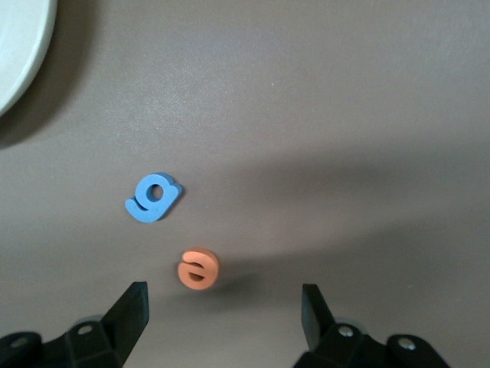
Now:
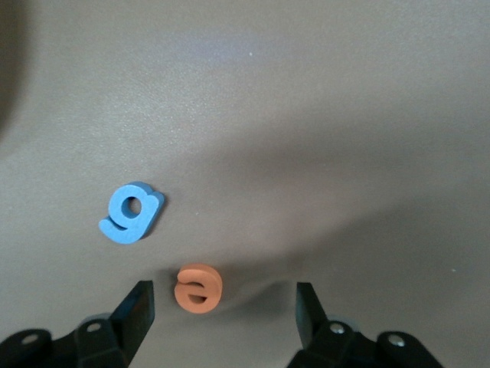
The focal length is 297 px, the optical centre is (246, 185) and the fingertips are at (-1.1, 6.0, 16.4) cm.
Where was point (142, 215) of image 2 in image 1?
[162, 201]
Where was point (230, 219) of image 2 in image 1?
[234, 216]
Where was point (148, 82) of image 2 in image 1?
[185, 93]
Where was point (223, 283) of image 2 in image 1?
[220, 267]
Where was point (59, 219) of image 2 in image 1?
[91, 193]
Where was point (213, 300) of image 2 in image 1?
[209, 280]
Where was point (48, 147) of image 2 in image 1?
[93, 132]
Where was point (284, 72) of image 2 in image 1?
[297, 103]
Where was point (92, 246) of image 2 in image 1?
[114, 220]
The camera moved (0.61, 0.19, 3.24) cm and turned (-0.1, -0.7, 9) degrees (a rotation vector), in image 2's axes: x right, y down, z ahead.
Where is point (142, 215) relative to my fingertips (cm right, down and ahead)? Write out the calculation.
Same point in image 1: (162, 201)
Lens distortion: small
With the camera's turn undone = (162, 201) rotated by (0.1, 0.7, -9) degrees = (169, 213)
Parallax in x = 169 - 142 = 27 px
Pixels from centre = 169 - 246 = -77 px
Depth = (focal length * move right - pixels from centre * move ahead) / parallax = (297 * 0.61 - (-77) * 3.24) / 27 = (181.17 - (-249.48)) / 27 = 430.65 / 27 = 15.9 cm
Right of the camera = (x - centre x) * depth / focal length = (142 - 246) * 15.9 / 297 = -5.6 cm
Down from the camera = (y - centre y) * depth / focal length = (215 - 185) * 15.9 / 297 = 1.6 cm
From the fingertips = (right, down, depth) - fingertips = (-5.6, 1.6, 15.9) - (-1.1, 6.0, 16.4) = (-4.5, -4.4, -0.5) cm
Between the fingers? no
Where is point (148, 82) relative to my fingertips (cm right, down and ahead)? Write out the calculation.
Same point in image 1: (185, 93)
Lens distortion: small
With the camera's turn undone = (185, 93) rotated by (0.1, 0.7, -9) degrees = (175, 103)
Parallax in x = 175 - 148 = 27 px
Pixels from centre = 175 - 246 = -71 px
Depth = (focal length * move right - pixels from centre * move ahead) / parallax = (297 * 0.61 - (-71) * 3.24) / 27 = (181.17 - (-230.04)) / 27 = 411.21 / 27 = 15.2 cm
Right of the camera = (x - centre x) * depth / focal length = (148 - 246) * 15.2 / 297 = -5.0 cm
Down from the camera = (y - centre y) * depth / focal length = (82 - 185) * 15.2 / 297 = -5.3 cm
From the fingertips = (right, down, depth) - fingertips = (-5.0, -5.3, 15.2) - (-1.1, 6.0, 16.4) = (-3.9, -11.3, -1.2) cm
Between the fingers? no
